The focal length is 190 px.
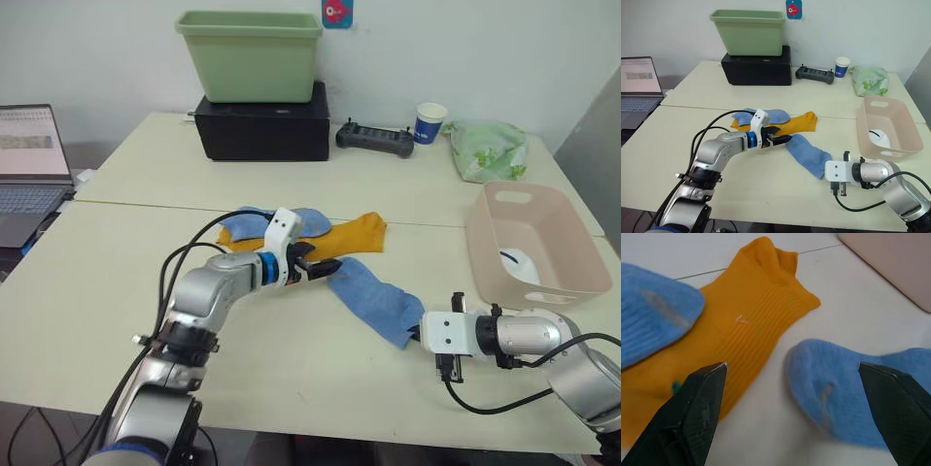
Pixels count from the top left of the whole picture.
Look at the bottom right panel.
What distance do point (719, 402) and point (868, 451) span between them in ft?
0.34

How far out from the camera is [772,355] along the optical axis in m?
0.15

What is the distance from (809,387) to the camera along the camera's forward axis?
0.433 ft

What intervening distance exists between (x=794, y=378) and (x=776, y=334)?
1.60 inches

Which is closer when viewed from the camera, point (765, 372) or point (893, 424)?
point (893, 424)

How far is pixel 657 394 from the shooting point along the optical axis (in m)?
0.10

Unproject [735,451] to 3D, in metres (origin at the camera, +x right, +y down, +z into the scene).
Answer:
(-0.022, 0.056, 0.104)

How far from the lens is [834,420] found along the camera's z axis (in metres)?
0.13

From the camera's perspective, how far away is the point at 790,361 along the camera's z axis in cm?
14.5

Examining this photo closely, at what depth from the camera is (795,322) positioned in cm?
17.8

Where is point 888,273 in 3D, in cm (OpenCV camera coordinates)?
(17.4, -11.6, 29.0)

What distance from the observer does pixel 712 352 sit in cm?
12.5

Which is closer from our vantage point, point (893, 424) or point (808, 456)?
point (893, 424)

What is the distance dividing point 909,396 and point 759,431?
8.1 cm

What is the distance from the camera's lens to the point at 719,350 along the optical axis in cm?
12.8

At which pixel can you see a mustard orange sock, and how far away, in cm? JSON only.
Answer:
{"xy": [751, 321], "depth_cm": 15.3}

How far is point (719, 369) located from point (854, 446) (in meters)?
0.10

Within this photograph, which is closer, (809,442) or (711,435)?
(711,435)
